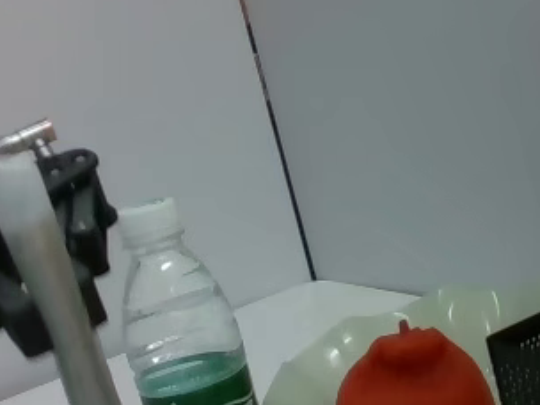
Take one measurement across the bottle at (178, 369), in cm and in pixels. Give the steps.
Real size ≈ 5.7 cm
Edge pixels: (136, 382), (244, 350)
Apparent size = √((244 - 136)² + (382 - 350)²) = 113 px
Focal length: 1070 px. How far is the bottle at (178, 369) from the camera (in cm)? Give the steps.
Distance from the camera = focal length × real size / apparent size = 1070 × 5.7 / 113 = 54.0 cm
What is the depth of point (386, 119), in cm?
88.0
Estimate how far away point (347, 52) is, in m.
0.893
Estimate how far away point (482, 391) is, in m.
0.589
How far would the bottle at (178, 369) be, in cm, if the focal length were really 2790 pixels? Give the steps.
Distance from the camera = focal length × real size / apparent size = 2790 × 5.7 / 113 = 140.7 cm
